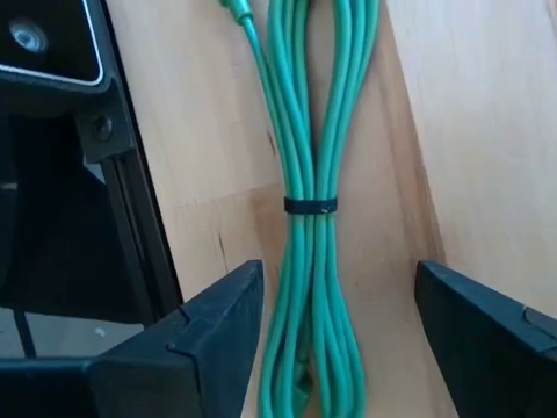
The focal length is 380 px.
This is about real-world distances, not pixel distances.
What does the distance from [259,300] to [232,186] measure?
0.036m

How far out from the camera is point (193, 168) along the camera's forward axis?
119 millimetres

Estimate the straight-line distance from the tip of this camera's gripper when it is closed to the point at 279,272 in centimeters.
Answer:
2.0

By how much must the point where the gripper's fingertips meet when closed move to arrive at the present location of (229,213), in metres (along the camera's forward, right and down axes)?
(0.008, -0.035, -0.018)

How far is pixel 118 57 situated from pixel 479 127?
0.111m

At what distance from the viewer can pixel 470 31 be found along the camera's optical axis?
3.19 inches

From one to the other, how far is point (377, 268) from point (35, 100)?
0.368 ft

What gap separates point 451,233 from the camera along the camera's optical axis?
0.293 ft

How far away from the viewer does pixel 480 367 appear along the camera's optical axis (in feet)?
0.229

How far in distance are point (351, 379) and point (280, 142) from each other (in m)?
0.068

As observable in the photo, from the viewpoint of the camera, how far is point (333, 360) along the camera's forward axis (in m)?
0.101

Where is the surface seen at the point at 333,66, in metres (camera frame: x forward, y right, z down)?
(0.094, 0.014, -0.036)

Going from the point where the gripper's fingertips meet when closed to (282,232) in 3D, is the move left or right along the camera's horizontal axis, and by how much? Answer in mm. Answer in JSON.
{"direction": "left", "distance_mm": 19}

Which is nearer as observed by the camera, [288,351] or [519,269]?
[519,269]

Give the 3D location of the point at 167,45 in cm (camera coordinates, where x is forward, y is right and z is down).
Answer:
(11.8, -3.4, -5.0)

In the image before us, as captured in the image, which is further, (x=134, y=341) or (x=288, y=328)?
(x=288, y=328)

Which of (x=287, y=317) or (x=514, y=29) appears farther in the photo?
(x=287, y=317)

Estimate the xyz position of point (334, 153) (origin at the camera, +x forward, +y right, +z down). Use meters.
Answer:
(0.097, 0.015, -0.014)

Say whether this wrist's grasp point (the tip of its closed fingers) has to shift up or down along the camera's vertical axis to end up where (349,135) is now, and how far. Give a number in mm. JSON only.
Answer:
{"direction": "up", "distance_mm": 38}

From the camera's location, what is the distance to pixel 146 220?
0.127 metres

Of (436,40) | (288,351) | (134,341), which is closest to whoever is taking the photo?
(134,341)

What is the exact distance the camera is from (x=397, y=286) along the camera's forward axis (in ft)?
0.323

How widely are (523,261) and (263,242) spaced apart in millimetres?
68

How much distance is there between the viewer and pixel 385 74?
9.1 centimetres

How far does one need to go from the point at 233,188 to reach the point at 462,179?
2.52 inches

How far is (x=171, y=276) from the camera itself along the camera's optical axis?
0.127 m

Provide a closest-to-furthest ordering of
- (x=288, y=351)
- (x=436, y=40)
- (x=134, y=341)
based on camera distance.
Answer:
(x=134, y=341)
(x=436, y=40)
(x=288, y=351)
